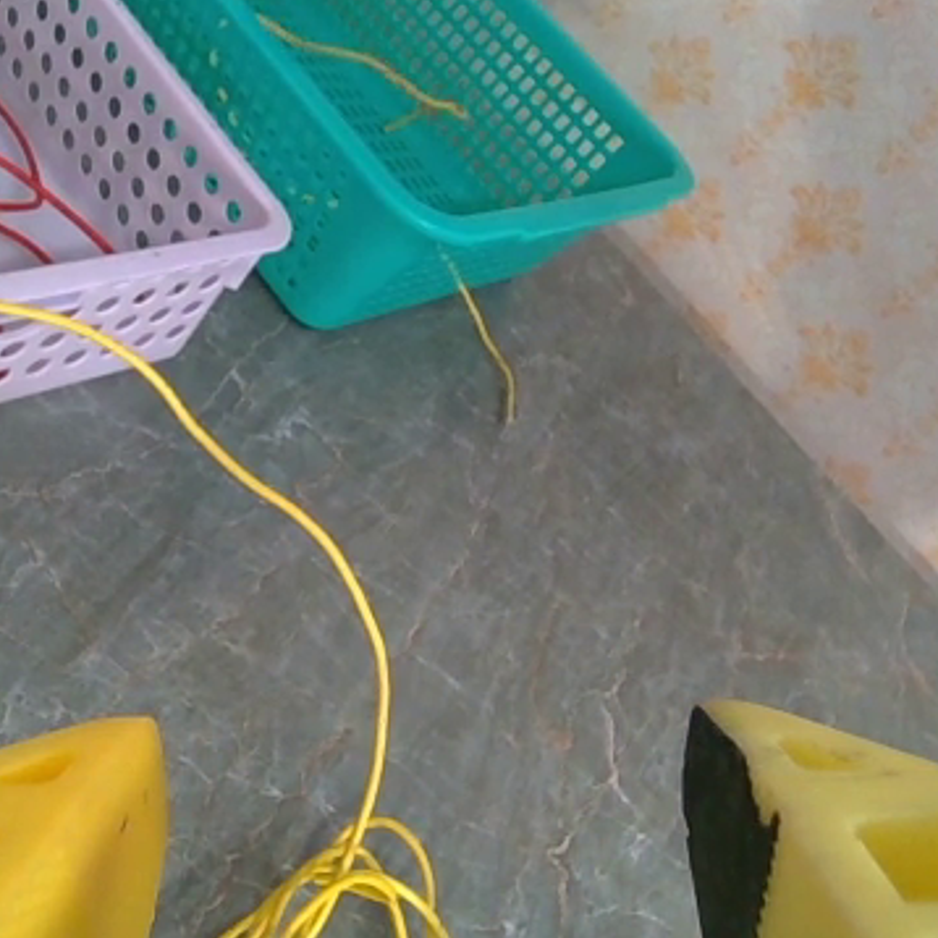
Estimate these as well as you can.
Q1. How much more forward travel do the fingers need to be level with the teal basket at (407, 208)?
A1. 30.1 cm.

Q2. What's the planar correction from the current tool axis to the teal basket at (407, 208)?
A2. 0.8 cm to the left / 3.7 cm down.

